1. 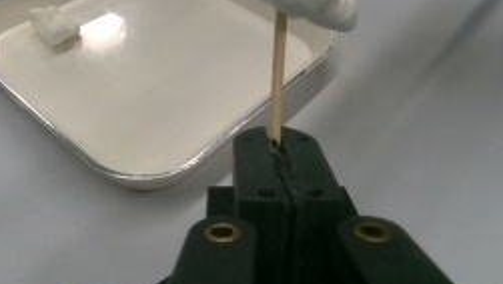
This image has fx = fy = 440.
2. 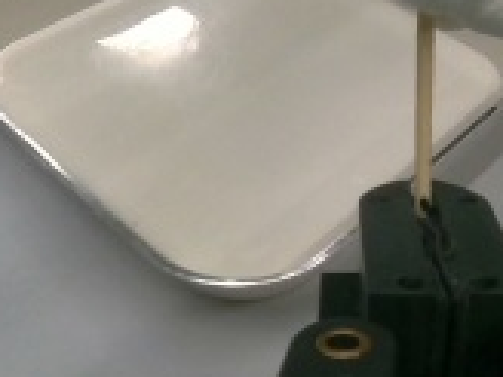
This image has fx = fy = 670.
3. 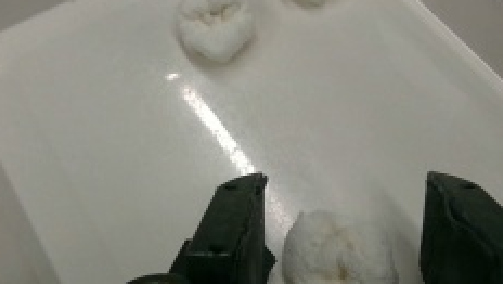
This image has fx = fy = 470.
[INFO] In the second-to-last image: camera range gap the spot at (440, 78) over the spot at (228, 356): 6 cm
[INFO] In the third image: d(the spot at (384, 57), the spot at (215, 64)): 5 cm
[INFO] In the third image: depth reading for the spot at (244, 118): 13 cm
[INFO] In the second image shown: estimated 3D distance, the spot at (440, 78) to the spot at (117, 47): 11 cm
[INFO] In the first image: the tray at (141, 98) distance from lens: 20 cm
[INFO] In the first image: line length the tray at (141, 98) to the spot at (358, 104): 11 cm
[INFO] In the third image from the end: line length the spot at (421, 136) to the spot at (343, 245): 16 cm
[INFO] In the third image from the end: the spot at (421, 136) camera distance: 21 cm
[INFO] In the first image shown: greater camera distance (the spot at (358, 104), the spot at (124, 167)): The spot at (358, 104)
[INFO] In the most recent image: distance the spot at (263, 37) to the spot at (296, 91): 2 cm
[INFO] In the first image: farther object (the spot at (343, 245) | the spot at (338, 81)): The spot at (338, 81)
